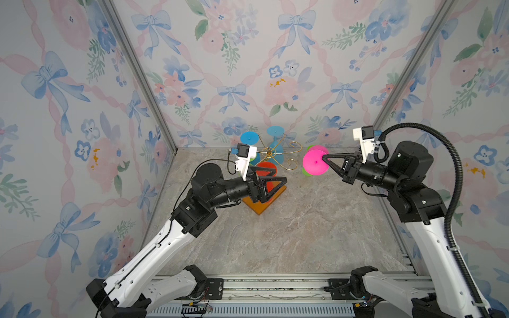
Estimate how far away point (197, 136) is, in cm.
120.4
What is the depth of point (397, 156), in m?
0.441
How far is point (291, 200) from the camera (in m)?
1.016
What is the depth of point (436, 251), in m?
0.392
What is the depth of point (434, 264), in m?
0.402
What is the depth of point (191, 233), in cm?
43.7
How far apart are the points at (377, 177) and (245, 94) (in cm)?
73.4
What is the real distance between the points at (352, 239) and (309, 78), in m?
0.769
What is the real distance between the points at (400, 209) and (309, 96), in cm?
73.7
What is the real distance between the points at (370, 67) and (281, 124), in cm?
48.5
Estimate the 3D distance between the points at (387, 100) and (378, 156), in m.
0.683
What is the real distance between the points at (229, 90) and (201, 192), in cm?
71.4
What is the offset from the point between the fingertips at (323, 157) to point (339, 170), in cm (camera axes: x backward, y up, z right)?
2.7, -4.0, 3.5
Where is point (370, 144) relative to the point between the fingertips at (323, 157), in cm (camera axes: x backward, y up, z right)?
7.0, 2.9, 9.7
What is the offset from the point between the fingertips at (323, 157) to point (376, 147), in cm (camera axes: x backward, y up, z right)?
7.3, 1.9, 10.9
